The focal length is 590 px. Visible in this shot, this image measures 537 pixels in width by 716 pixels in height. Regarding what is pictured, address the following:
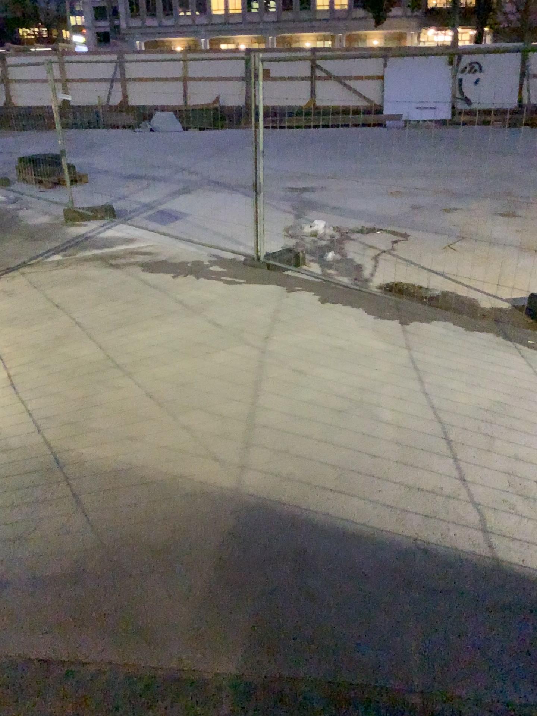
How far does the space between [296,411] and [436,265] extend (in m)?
2.03

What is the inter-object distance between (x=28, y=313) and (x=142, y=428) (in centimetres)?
231

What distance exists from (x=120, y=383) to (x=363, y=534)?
1818 millimetres

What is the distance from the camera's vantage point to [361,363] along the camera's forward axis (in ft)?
11.7

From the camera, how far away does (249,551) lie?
2.05m

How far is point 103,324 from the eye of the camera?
4379mm

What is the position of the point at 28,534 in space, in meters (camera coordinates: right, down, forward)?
(-0.87, 0.67, 2.16)

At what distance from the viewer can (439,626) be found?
1721mm

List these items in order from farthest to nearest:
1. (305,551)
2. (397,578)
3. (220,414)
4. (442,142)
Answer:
(442,142), (220,414), (305,551), (397,578)

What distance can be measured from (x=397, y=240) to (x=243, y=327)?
4.71ft

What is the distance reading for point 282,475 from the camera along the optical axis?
249cm

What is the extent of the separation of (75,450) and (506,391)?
2191 mm

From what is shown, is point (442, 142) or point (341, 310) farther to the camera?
point (341, 310)

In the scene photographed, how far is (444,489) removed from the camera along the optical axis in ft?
7.73

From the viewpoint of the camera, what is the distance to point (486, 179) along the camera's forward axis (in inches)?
155

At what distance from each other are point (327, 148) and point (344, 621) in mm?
3944

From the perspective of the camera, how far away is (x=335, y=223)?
4980 millimetres

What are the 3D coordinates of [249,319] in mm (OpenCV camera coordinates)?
(-136, -232, 4391)

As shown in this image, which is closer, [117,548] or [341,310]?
[117,548]

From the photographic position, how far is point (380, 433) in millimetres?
2795

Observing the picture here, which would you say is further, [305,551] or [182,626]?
[305,551]

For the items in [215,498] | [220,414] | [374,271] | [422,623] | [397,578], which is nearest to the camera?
[422,623]

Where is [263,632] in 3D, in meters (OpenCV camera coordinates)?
(-0.01, 0.82, 1.72)
